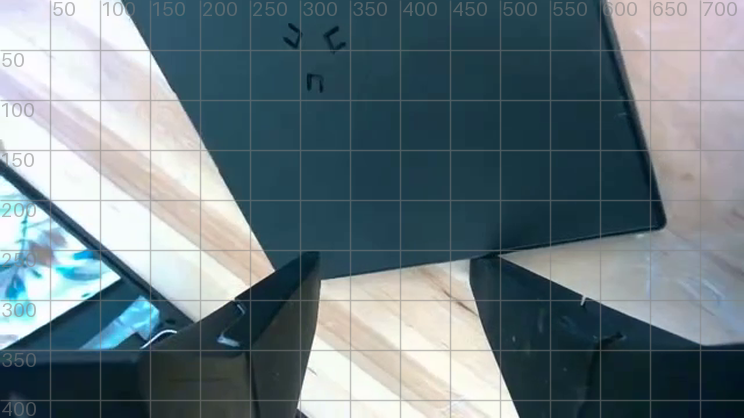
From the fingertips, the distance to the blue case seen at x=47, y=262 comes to 231 millimeters.
